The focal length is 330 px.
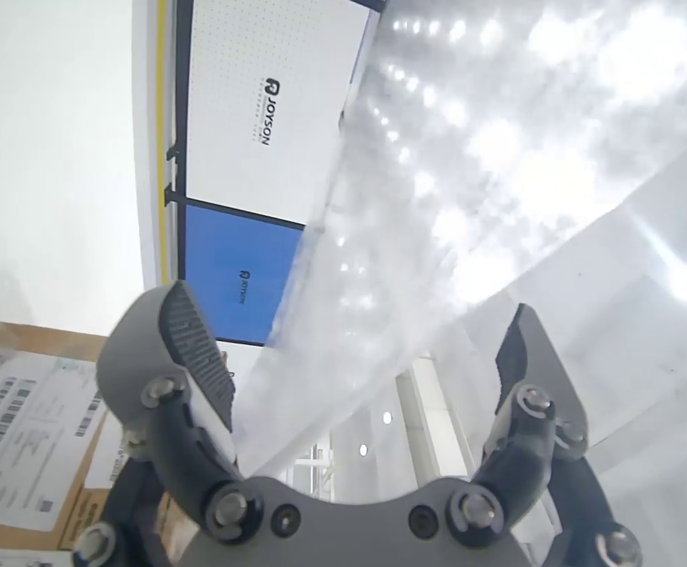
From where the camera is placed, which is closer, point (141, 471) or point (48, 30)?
point (141, 471)

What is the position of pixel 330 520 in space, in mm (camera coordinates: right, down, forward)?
(-3, 44, 58)

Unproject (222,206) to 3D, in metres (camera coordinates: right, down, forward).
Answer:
(-0.898, -0.572, 2.447)

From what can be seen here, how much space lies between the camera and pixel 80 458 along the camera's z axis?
17.3 centimetres

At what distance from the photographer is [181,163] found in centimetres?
225.1

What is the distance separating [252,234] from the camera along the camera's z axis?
8.531 feet

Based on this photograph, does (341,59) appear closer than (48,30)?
No

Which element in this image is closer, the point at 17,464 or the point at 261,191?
the point at 17,464

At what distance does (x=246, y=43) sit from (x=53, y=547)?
230.9cm

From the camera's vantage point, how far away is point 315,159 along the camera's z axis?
2.28 m

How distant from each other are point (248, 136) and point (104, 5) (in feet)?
6.80

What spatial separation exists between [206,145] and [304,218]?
0.82 metres

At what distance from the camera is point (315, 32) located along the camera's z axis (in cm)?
184.0

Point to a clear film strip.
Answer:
(455, 204)

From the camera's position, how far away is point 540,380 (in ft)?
0.29

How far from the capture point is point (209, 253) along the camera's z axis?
2683 mm

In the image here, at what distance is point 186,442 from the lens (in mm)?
73

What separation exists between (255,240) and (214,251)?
1.179 ft
